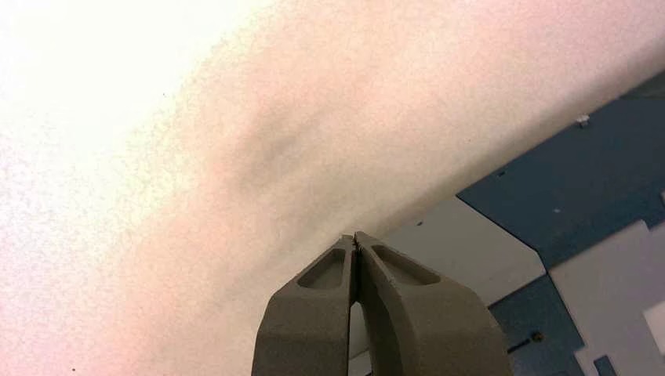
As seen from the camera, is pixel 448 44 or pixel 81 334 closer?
pixel 448 44

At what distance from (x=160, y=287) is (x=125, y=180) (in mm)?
69

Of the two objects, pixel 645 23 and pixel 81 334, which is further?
pixel 81 334

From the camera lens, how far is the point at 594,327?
0.129 meters

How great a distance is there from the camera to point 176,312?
0.216 metres

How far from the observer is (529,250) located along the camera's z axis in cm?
12.1

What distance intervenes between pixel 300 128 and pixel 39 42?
5.54 inches

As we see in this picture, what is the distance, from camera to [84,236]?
0.657ft

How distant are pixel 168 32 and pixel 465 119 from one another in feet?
0.550

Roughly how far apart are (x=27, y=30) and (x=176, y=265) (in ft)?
0.480

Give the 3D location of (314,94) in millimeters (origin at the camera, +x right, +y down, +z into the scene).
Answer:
(-9, -52, 186)

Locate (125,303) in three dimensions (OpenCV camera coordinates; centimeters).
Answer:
(-13.0, 7.2, 21.3)

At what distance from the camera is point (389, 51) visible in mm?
183

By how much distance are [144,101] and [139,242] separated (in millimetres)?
83

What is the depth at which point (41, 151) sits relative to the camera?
0.187 m

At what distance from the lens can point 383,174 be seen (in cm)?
19.9

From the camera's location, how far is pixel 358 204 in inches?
7.98

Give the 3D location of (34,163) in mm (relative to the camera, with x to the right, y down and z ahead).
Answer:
(-167, -15, 188)

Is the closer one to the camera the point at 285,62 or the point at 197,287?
the point at 285,62

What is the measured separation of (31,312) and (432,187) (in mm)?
260

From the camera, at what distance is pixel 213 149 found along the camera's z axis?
0.627 ft
